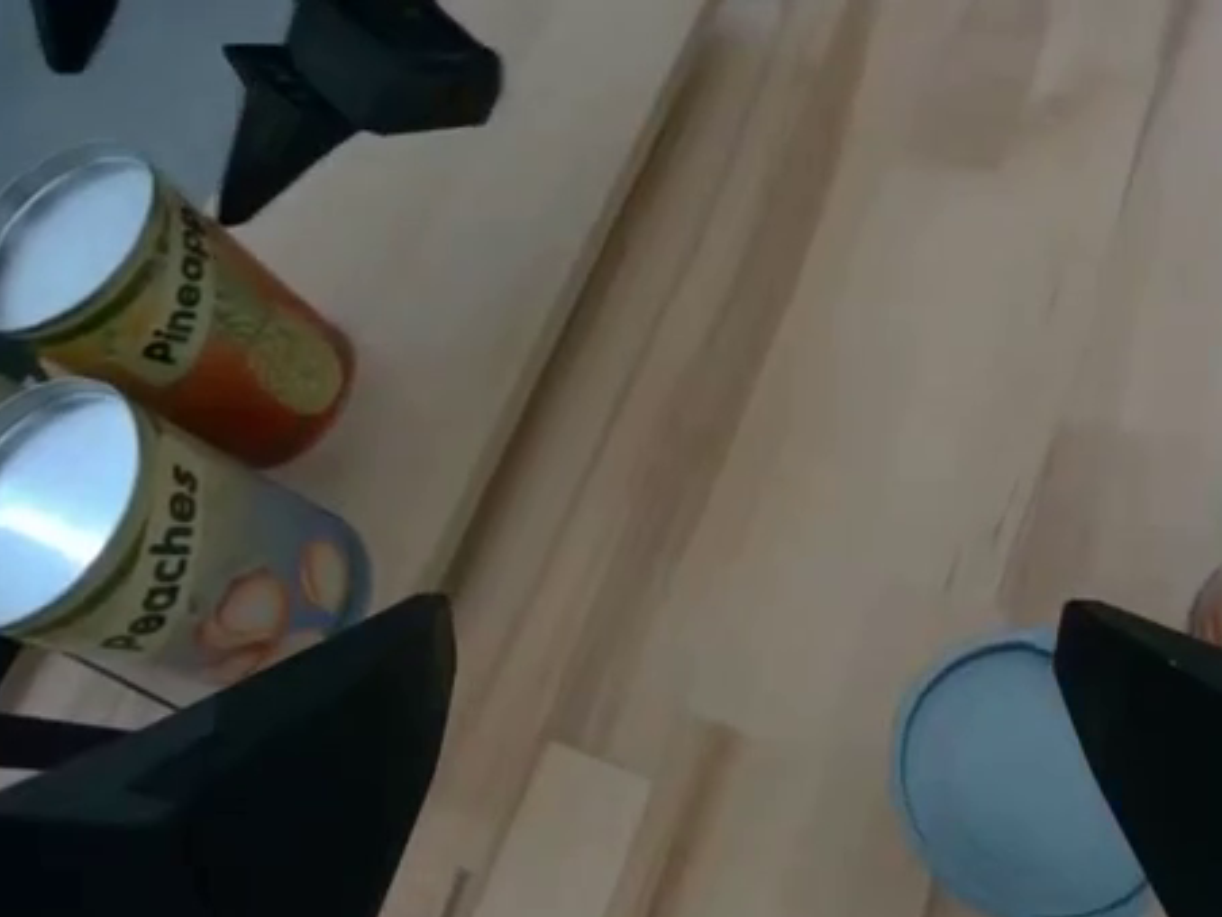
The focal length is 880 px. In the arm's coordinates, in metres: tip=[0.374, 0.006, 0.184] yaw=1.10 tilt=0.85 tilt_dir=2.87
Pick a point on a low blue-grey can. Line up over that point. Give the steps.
Low blue-grey can: pixel (1015, 815)
Where the gripper would land: (865, 827)
Gap right in the image ≈ 0.037 m
Gap up in the image ≈ -0.007 m
Image right, in the arm's axes = (cos(yaw), sin(yaw)) = (cos(1.10), sin(1.10)) = (0.454, 0.891)
Image up, in the arm's axes = (-sin(yaw), cos(yaw)) = (-0.891, 0.454)
Move = gap right · image right + gap up · image up = 0.037 · (0.454, 0.891) + (-0.007) · (-0.891, 0.454) = (0.023, 0.030) m
Goal = tip + move = (0.374, 0.006) + (0.023, 0.030) = (0.397, 0.036) m
Distance to move = √(0.023² + 0.030²) = 0.038 m
Lined up before moving (within 0.02 m)? 0.038 ≥ 0.02, so no
